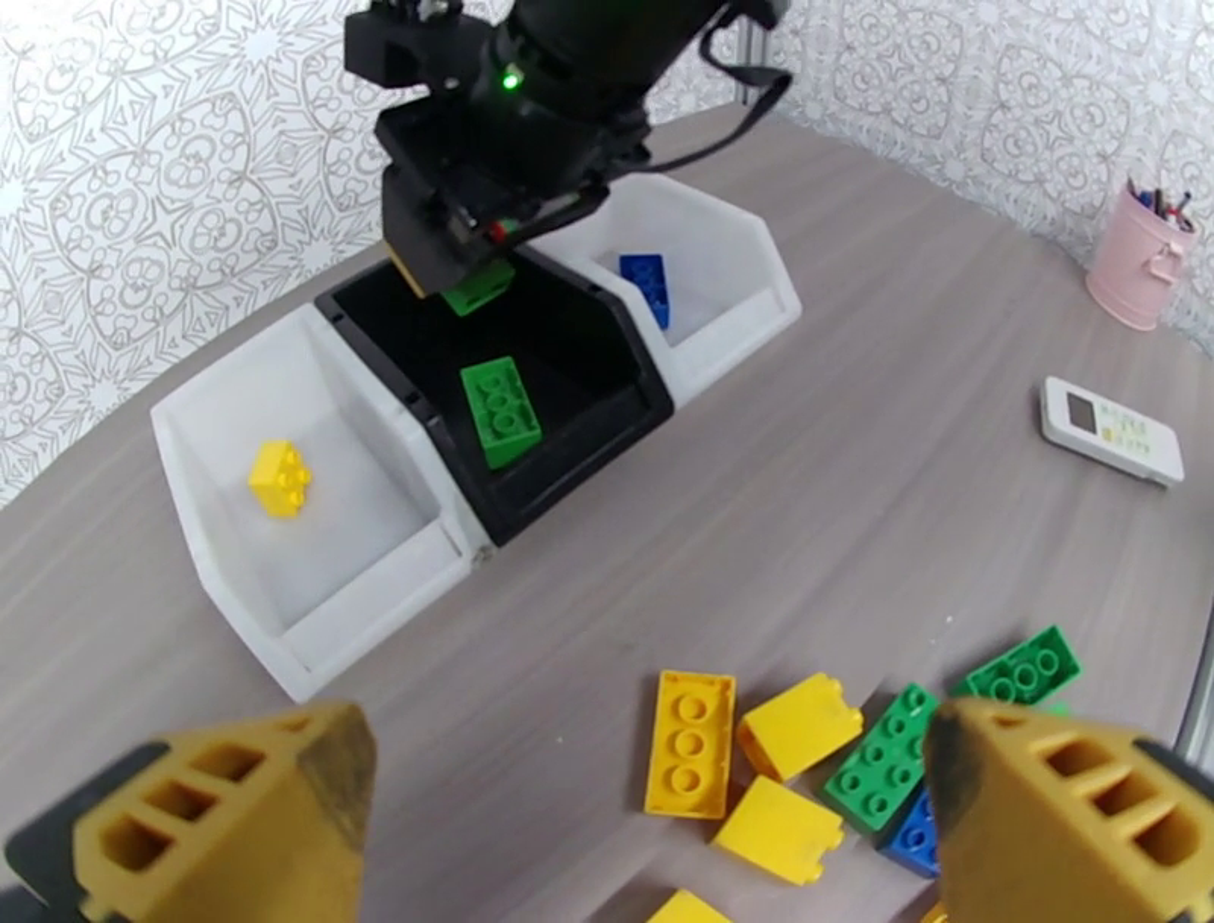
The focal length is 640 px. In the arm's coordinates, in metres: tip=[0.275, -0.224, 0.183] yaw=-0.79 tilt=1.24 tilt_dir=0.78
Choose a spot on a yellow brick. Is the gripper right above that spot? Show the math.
Yellow brick: pixel (786, 735)
Where the gripper would land: (640, 856)
Offset right in the image ≈ 0.057 m
Offset up in the image ≈ 0.043 m
Image right, in the arm's axes = (cos(yaw), sin(yaw)) = (cos(-0.79), sin(-0.79)) = (0.704, -0.710)
Image up, in the arm's axes = (-sin(yaw), cos(yaw)) = (0.710, 0.704)
Move = offset right * image right + offset up * image up = 0.057 * (0.704, -0.710) + 0.043 * (0.710, 0.704) = (0.071, -0.010) m
New position = tip + move = (0.275, -0.224) + (0.071, -0.010) = (0.346, -0.234) m
Length of the move = sqrt(0.071^2 + (-0.010)^2) = 0.072 m
Lined up (within 0.02 m)? 0.072 >= 0.02, so no
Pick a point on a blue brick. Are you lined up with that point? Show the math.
Blue brick: pixel (912, 844)
Where the gripper would land: (640, 856)
Offset right in the image ≈ 0.108 m
Offset up in the image ≈ -0.010 m
Image right, in the arm's axes = (cos(yaw), sin(yaw)) = (cos(-0.79), sin(-0.79)) = (0.704, -0.710)
Image up, in the arm's axes = (-sin(yaw), cos(yaw)) = (0.710, 0.704)
Move = offset right * image right + offset up * image up = 0.108 * (0.704, -0.710) + (-0.010) * (0.710, 0.704) = (0.069, -0.084) m
New position = tip + move = (0.275, -0.224) + (0.069, -0.084) = (0.344, -0.308) m
Length of the move = sqrt(0.069^2 + (-0.084)^2) = 0.109 m
Lined up (within 0.02 m)? 0.109 >= 0.02, so no
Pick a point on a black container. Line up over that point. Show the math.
Black container: pixel (588, 372)
Where the gripper would land: (640, 856)
Offset right in the image ≈ -0.027 m
Offset up in the image ≈ 0.254 m
Image right, in the arm's axes = (cos(yaw), sin(yaw)) = (cos(-0.79), sin(-0.79)) = (0.704, -0.710)
Image up, in the arm's axes = (-sin(yaw), cos(yaw)) = (0.710, 0.704)
Move = offset right * image right + offset up * image up = -0.027 * (0.704, -0.710) + 0.254 * (0.710, 0.704) = (0.161, 0.198) m
New position = tip + move = (0.275, -0.224) + (0.161, 0.198) = (0.436, -0.026) m
Length of the move = sqrt(0.161^2 + 0.198^2) = 0.255 m
Lined up to begin with (within 0.02 m)? 0.255 >= 0.02, so no
